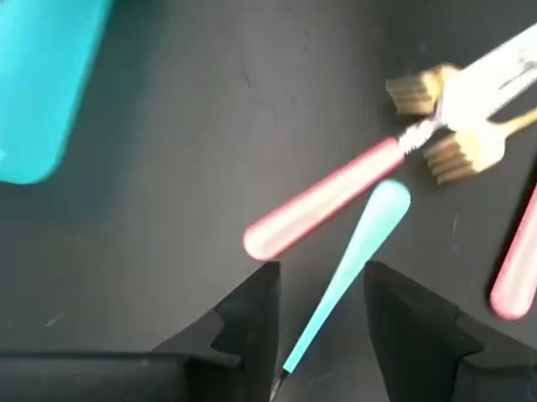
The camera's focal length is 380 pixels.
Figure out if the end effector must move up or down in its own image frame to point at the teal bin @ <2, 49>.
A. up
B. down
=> A
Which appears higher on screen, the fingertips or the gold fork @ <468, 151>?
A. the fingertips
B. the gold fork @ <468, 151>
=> B
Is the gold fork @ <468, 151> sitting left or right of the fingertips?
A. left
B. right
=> B
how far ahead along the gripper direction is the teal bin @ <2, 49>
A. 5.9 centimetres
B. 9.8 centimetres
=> B
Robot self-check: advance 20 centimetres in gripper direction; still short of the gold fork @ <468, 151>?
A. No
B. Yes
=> A
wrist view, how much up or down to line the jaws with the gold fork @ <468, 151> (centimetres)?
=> up: 1.4 centimetres
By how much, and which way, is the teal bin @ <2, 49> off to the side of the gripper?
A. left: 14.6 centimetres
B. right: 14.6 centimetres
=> A
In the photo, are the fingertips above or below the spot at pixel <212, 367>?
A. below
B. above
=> B
